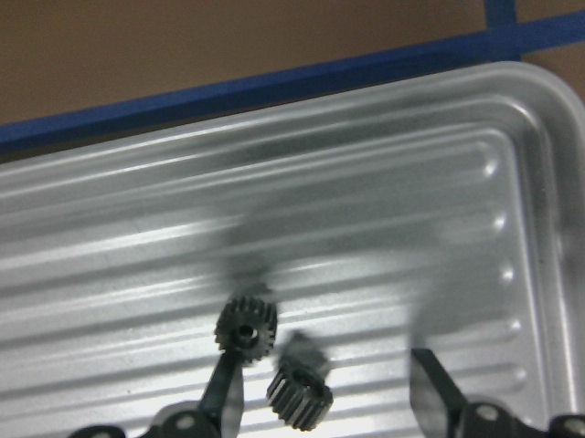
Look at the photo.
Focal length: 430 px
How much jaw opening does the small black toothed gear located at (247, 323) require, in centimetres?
2.0 centimeters
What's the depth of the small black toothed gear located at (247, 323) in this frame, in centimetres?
14.4 centimeters
